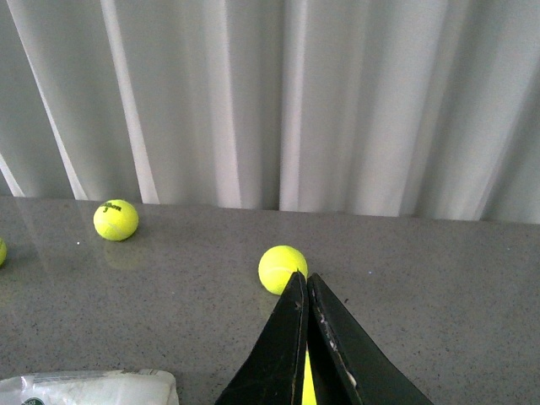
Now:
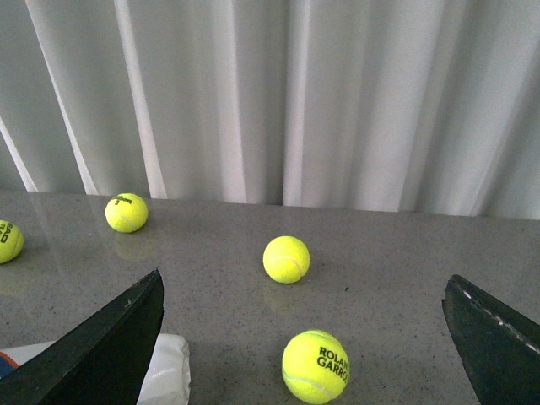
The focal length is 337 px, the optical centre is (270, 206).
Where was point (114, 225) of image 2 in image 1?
[103, 233]
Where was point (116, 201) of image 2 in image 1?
[104, 208]
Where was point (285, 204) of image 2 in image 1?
[282, 209]
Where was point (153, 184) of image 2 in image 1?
[145, 188]
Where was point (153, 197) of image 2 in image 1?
[144, 201]
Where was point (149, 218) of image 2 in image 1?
[140, 225]
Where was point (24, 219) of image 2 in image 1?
[8, 227]
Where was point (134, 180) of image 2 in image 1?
[125, 185]
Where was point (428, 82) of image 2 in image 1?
[430, 83]
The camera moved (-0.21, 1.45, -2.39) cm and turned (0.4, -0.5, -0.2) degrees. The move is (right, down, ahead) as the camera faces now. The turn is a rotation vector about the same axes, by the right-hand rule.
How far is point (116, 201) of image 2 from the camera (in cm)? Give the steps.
Same point in image 1: (104, 208)
Lens distortion: small
Without the rotation = (104, 208) rotated by (-0.4, 0.5, 0.2) degrees = (108, 210)
Parallax in y = 210 − 201 = 9 px, too small to triangulate
Depth ≈ 58.2 cm
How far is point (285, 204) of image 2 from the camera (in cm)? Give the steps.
Same point in image 1: (282, 209)
Lens distortion: small
Without the rotation = (282, 209) rotated by (-0.4, 0.5, 0.2) degrees = (285, 211)
Parallax in y = 211 − 204 = 7 px, too small to triangulate
Depth ≈ 71.4 cm
